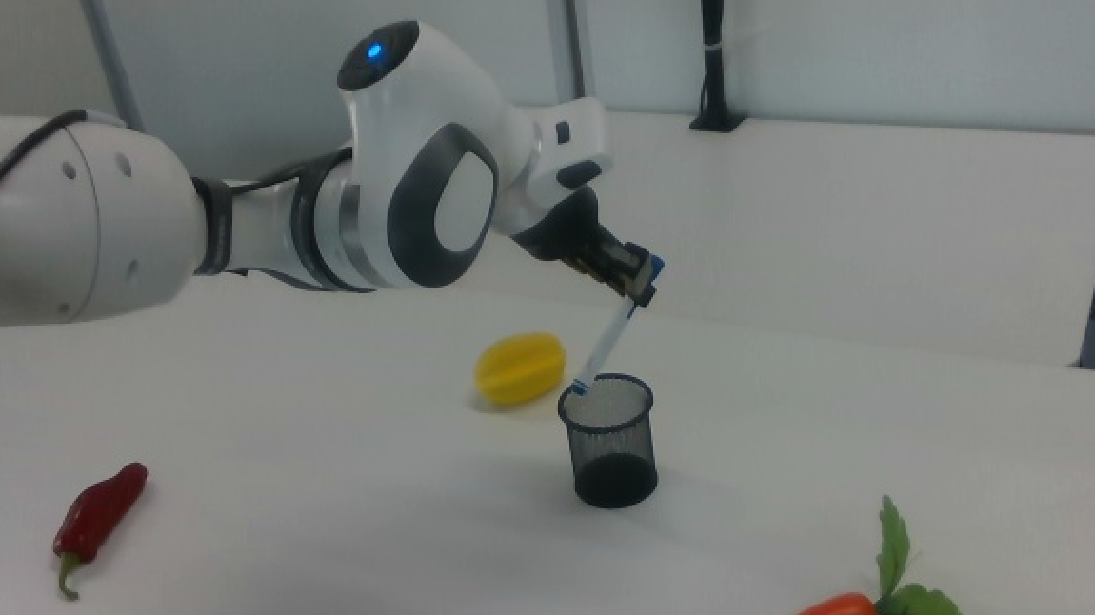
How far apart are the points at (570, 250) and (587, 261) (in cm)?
3.7
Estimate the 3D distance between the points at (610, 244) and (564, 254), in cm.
4.1
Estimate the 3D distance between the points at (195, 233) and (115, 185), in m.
0.058
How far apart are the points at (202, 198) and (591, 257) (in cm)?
32.8
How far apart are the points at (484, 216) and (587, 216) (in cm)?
14.2
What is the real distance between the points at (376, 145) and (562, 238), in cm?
19.6
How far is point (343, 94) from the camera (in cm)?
78.8
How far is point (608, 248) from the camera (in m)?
0.945
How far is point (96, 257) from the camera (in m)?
0.597
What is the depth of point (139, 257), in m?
0.607
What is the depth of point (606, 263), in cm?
96.2
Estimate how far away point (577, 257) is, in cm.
96.1
